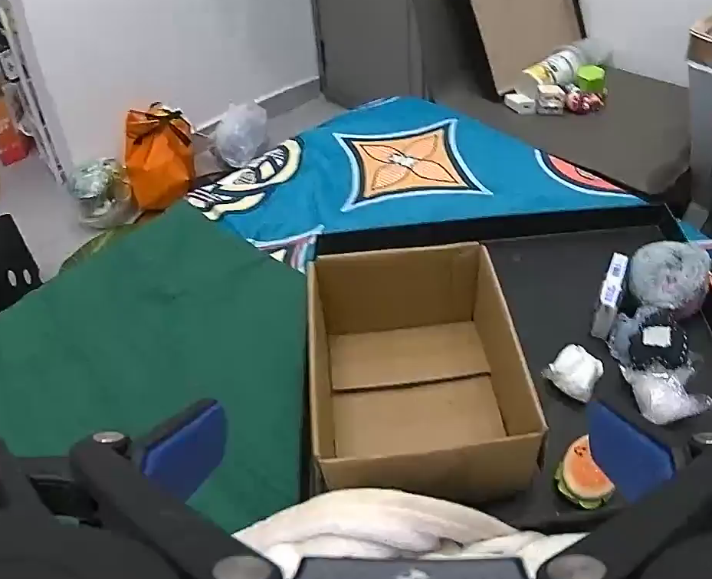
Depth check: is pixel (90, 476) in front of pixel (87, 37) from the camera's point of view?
yes
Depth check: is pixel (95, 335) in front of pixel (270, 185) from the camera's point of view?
yes
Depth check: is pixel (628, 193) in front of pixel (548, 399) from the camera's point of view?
no
